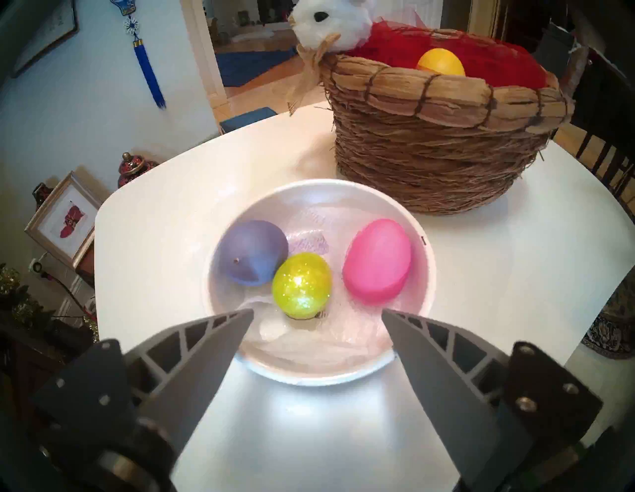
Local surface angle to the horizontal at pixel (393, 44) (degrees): 35°
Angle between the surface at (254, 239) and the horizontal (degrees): 12°
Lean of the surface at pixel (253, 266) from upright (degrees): 46°
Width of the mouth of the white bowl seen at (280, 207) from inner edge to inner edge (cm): 12.6 centimeters
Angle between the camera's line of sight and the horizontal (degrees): 53°
